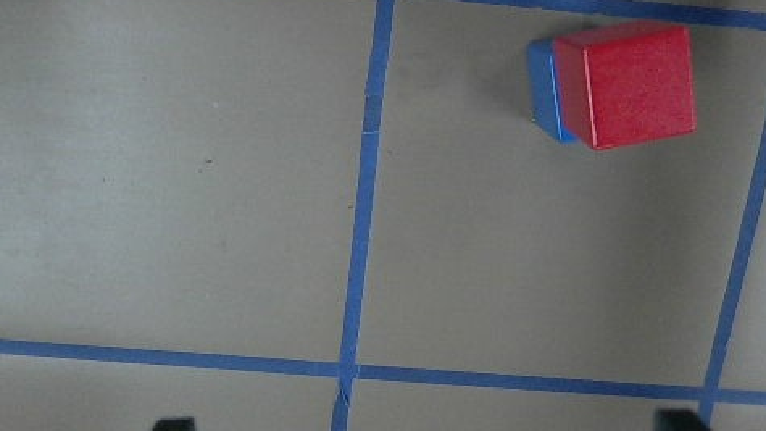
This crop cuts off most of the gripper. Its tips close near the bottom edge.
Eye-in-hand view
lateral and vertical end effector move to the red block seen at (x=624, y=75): 11 cm right, 8 cm up
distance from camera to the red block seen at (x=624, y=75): 34 cm
